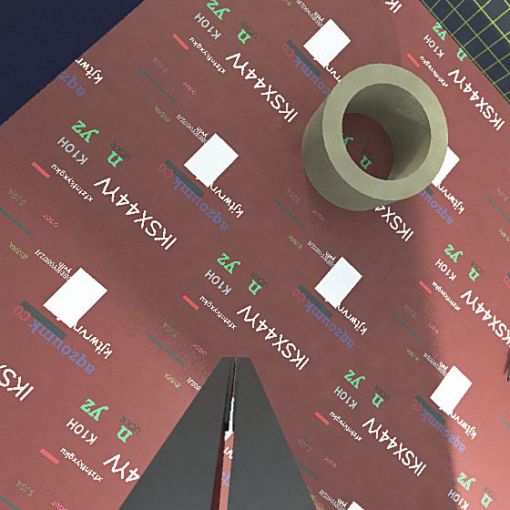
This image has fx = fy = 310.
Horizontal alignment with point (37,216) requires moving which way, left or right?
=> left
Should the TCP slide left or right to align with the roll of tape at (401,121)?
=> right
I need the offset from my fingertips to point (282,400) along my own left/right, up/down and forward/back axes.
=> 0.032m right, 0.120m down, 0.072m forward
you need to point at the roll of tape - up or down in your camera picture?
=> up
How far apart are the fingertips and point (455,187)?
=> 0.283m
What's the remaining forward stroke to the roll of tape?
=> 0.185m
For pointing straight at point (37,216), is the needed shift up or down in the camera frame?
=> up
